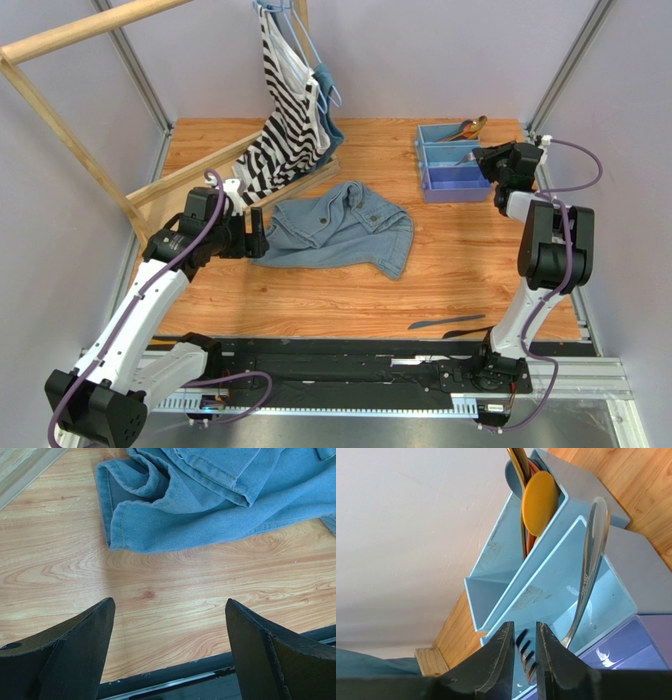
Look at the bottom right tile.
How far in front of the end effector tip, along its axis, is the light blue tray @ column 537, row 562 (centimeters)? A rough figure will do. Estimated 8 centimeters.
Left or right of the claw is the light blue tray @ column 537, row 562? I'd say right.
